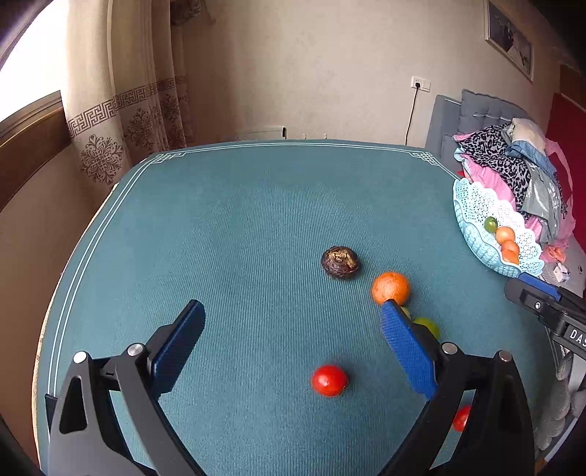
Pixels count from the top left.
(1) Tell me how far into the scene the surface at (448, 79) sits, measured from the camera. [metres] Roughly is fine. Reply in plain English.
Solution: Along the camera's viewing axis, the surface at (448, 79) is 1.04 m out.
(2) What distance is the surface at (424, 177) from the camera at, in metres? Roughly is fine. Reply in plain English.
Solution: The surface at (424, 177) sits 0.41 m from the camera.
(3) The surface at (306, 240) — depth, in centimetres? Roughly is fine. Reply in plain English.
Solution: Measured from the camera, the surface at (306, 240) is 27 cm away.
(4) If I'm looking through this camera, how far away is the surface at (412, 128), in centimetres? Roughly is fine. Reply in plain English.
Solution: Measured from the camera, the surface at (412, 128) is 136 cm away.
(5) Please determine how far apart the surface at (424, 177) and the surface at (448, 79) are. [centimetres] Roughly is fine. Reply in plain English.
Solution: The segment joining the surface at (424, 177) and the surface at (448, 79) has a length of 154 cm.
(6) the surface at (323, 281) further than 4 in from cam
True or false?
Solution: True.
